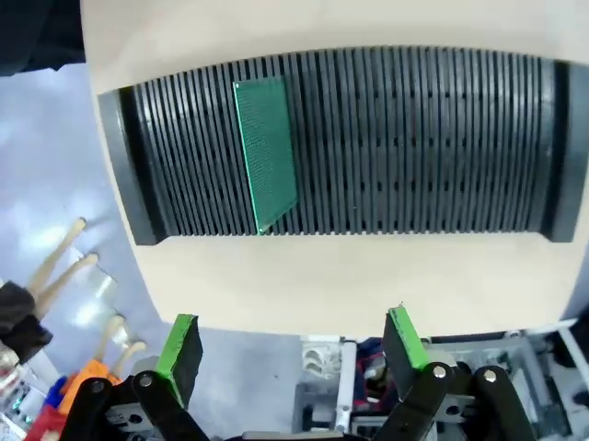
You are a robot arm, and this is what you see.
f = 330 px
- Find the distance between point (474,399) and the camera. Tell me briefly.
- Close to 0.08 m.
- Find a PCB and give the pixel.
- (267,152)
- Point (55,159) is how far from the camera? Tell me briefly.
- Its depth is about 1.42 m.
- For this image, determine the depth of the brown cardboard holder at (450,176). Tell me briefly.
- I can't see the brown cardboard holder here.
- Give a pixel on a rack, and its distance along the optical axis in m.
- (413,138), 0.28 m
